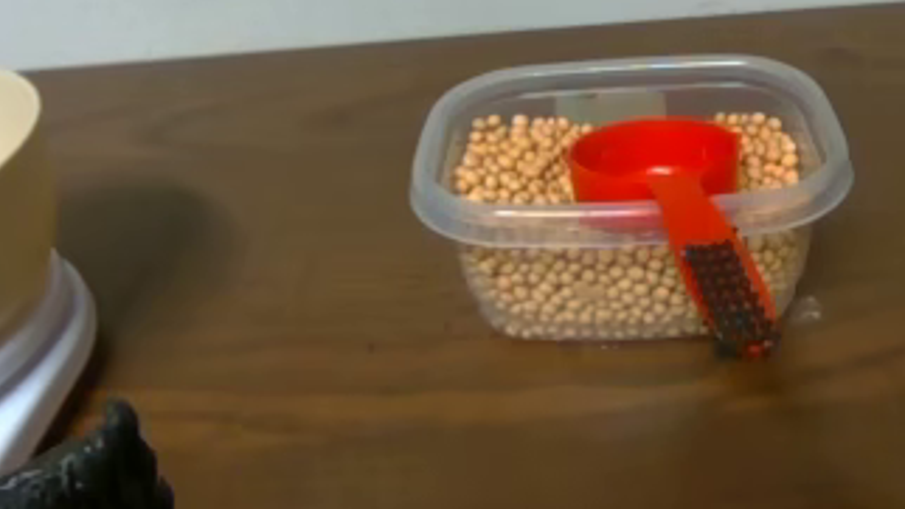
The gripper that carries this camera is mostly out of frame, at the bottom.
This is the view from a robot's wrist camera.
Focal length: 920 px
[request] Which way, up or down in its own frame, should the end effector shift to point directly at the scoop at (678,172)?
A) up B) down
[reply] B
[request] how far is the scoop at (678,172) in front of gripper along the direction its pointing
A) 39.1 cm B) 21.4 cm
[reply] B
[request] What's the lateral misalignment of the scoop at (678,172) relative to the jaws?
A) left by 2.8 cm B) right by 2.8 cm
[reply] B
